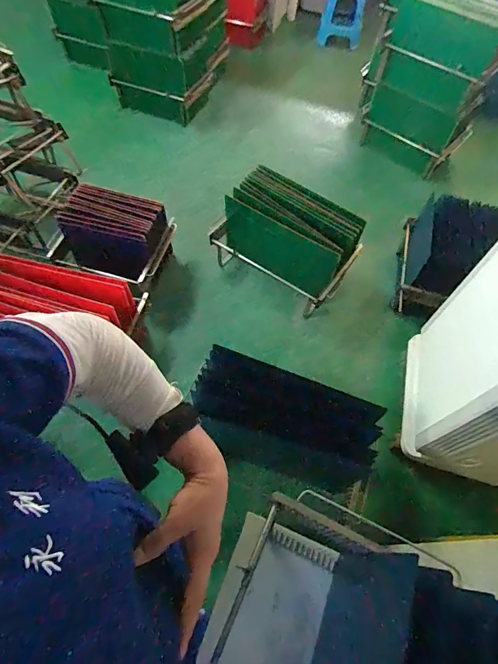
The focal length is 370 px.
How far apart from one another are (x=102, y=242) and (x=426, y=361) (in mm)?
1696

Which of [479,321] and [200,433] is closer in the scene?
[200,433]

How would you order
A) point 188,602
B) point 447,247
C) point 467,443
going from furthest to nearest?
point 447,247 → point 467,443 → point 188,602

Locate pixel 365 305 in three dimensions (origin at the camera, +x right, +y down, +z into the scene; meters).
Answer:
(0.666, -0.149, 2.119)

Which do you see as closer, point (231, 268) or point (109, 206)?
point (109, 206)

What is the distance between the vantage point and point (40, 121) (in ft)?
6.80

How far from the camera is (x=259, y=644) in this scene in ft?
2.77

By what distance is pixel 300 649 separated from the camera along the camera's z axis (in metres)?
0.82

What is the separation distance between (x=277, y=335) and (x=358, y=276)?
0.75 meters

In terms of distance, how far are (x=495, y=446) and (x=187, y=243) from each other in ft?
5.95

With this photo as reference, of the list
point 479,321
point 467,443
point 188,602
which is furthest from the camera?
point 479,321

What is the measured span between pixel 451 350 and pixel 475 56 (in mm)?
1782

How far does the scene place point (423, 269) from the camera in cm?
199.9

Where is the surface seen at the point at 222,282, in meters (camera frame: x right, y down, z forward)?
(-0.149, -0.274, 2.064)

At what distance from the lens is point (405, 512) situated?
1.43 metres

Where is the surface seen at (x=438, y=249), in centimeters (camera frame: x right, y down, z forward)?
(101.7, -44.2, 199.4)

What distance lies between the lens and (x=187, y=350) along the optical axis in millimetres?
1805

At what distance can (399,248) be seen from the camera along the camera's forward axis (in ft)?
7.15

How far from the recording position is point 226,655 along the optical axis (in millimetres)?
844

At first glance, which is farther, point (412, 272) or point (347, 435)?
point (412, 272)

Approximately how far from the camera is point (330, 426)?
4.278 ft

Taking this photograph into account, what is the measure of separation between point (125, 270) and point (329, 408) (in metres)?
1.21

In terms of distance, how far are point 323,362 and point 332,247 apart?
57.0 centimetres
